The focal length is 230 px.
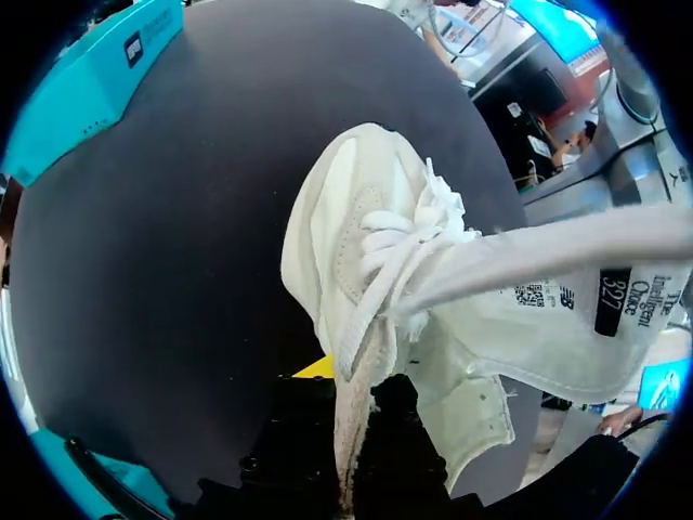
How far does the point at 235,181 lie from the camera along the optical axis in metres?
0.182

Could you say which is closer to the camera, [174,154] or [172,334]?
[172,334]

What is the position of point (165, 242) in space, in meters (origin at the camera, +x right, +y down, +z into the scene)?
(-0.156, -0.020, 0.153)

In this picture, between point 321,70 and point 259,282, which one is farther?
point 321,70

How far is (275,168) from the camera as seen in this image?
7.71 inches

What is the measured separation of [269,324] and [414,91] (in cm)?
40.0

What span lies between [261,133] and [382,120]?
0.501ft

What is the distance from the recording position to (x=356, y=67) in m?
0.263

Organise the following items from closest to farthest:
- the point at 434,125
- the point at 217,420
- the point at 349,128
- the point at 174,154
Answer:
the point at 217,420, the point at 174,154, the point at 349,128, the point at 434,125

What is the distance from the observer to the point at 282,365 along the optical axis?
0.557 feet

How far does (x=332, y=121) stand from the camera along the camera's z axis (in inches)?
8.88

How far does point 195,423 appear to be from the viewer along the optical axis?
133mm

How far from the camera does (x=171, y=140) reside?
164 mm

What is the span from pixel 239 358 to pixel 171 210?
5.61 inches

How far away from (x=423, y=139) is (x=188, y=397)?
1.294 ft

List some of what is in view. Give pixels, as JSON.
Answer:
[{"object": "laces", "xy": [407, 234]}, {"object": "tongue", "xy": [540, 298]}]

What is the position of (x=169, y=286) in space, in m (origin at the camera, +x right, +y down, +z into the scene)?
(-0.146, 0.018, 0.150)

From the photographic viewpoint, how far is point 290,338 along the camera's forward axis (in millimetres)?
176
